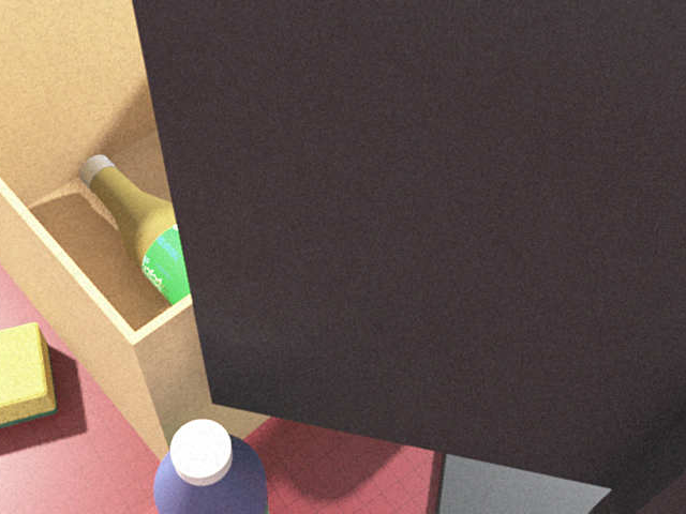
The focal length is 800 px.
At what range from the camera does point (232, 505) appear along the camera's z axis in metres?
0.423

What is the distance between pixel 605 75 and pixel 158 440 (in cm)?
39.7

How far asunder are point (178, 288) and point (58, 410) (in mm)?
130

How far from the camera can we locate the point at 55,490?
56.8 centimetres

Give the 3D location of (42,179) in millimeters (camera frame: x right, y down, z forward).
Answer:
(-265, -69, 696)

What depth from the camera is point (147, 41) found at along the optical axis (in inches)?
9.85

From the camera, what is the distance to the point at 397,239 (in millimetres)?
311

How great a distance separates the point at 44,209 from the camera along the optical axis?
0.704 meters

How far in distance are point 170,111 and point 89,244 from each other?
44.3 cm

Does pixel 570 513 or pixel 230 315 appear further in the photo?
pixel 570 513

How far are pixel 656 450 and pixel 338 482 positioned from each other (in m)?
0.248

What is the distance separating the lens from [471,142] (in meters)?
0.261

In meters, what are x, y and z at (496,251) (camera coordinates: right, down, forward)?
(0.058, -0.002, 0.305)

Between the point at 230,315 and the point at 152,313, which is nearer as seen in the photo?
the point at 230,315

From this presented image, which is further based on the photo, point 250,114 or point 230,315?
point 230,315

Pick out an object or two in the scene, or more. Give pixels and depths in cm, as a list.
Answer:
- bottle (210, 473): 39.3 cm

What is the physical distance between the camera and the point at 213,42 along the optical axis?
9.67 inches

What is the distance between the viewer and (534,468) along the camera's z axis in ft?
1.524
